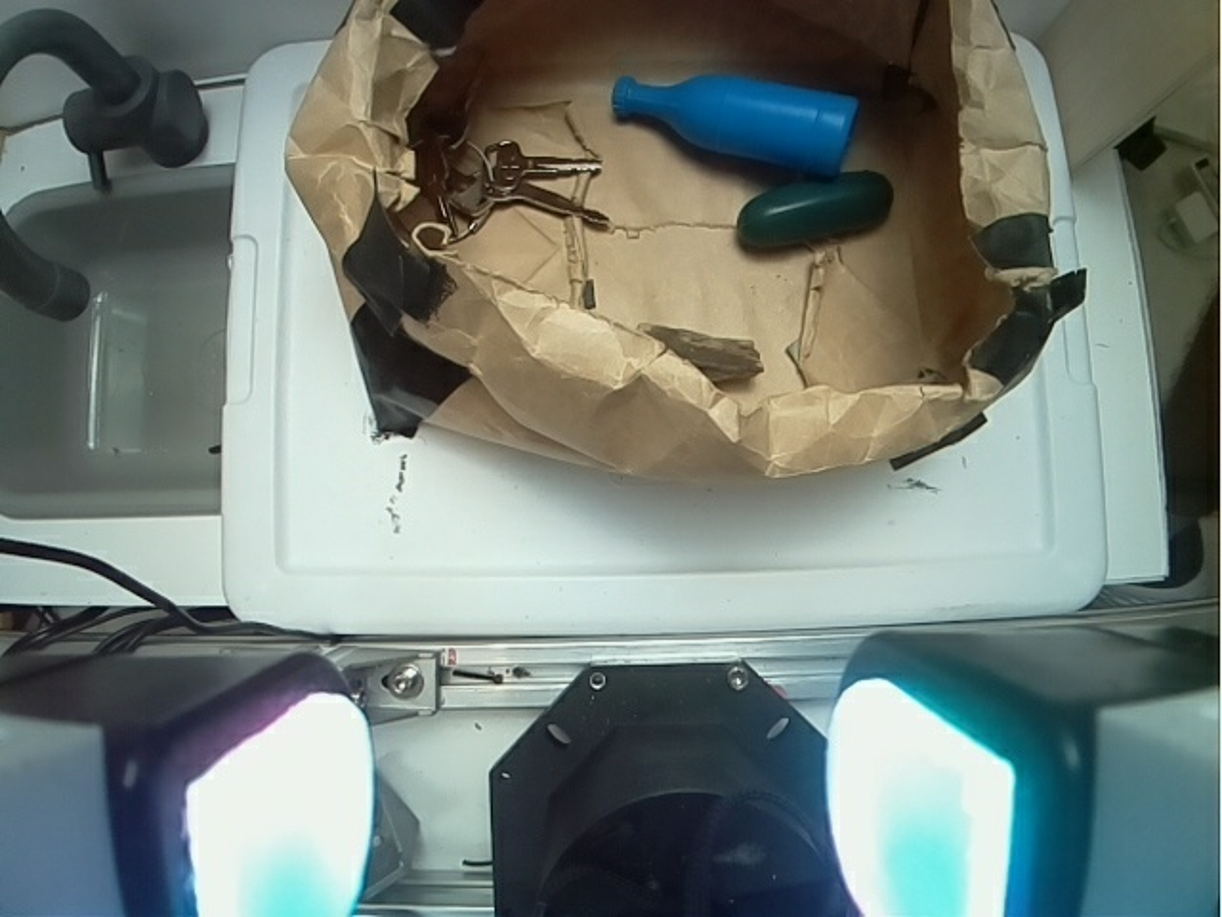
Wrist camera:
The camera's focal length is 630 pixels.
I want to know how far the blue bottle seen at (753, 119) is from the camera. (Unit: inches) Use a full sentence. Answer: The camera sees the blue bottle seen at (753, 119) at a depth of 10.6 inches.
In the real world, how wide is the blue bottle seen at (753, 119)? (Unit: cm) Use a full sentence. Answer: The real-world width of the blue bottle seen at (753, 119) is close to 3.1 centimeters.
